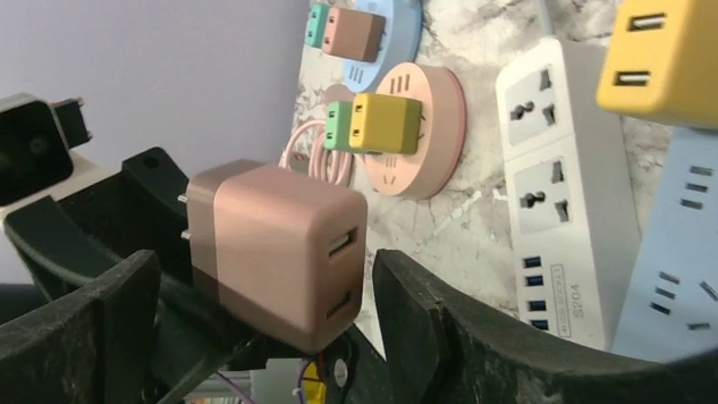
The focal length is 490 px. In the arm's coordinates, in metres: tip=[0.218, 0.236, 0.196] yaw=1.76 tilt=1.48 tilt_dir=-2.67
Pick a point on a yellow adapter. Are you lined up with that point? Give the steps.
Yellow adapter: at (685, 62)
Going straight down, the gripper lands at: (268, 257)
Gap right in the picture ≈ 0.062 m
Gap up in the picture ≈ 0.053 m
Picture right, in the arm's axes = (cos(yaw), sin(yaw)) = (cos(1.76), sin(1.76)) = (-0.188, 0.982)
Picture up, in the arm's axes = (-sin(yaw), cos(yaw)) = (-0.982, -0.188)
Move = gap right × picture right + gap up × picture up = 0.062 × (-0.188, 0.982) + 0.053 × (-0.982, -0.188) = (-0.064, 0.051) m
Target = tip + move = (0.218, 0.236) + (-0.064, 0.051) = (0.154, 0.287) m
Length of the move = √((-0.064)² + 0.051²) = 0.082 m
Lined up (within 0.02 m)? 0.082 ≥ 0.02, so no
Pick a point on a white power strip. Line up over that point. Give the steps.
White power strip: at (575, 238)
Going straight down, the gripper lands at: (268, 257)
Gap right in the picture ≈ -0.024 m (measured in the arm's xy plane; from this camera angle, the point appears right of the landing spot)
Gap up in the picture ≈ 0.028 m
Picture right, in the arm's axes = (cos(yaw), sin(yaw)) = (cos(1.76), sin(1.76)) = (-0.188, 0.982)
Picture up, in the arm's axes = (-sin(yaw), cos(yaw)) = (-0.982, -0.188)
Move = gap right × picture right + gap up × picture up = -0.024 × (-0.188, 0.982) + 0.028 × (-0.982, -0.188) = (-0.023, -0.029) m
Target = tip + move = (0.218, 0.236) + (-0.023, -0.029) = (0.195, 0.207) m
Length of the move = √((-0.023)² + (-0.029)²) = 0.037 m
Lined up before the move (within 0.02 m)? 0.037 ≥ 0.02, so no
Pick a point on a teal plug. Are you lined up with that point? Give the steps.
Teal plug: at (318, 9)
Going straight down, the gripper lands at: (268, 257)
Gap right in the picture ≈ -0.195 m (measured in the arm's xy plane; from this camera angle, the point appears right of the landing spot)
Gap up in the picture ≈ 0.306 m
Picture right, in the arm's axes = (cos(yaw), sin(yaw)) = (cos(1.76), sin(1.76)) = (-0.188, 0.982)
Picture up, in the arm's axes = (-sin(yaw), cos(yaw)) = (-0.982, -0.188)
Move = gap right × picture right + gap up × picture up = -0.195 × (-0.188, 0.982) + 0.306 × (-0.982, -0.188) = (-0.264, -0.249) m
Target = tip + move = (0.218, 0.236) + (-0.264, -0.249) = (-0.046, -0.013) m
Length of the move = √((-0.264)² + (-0.249)²) = 0.363 m
Lined up (within 0.02 m)? 0.363 ≥ 0.02, so no
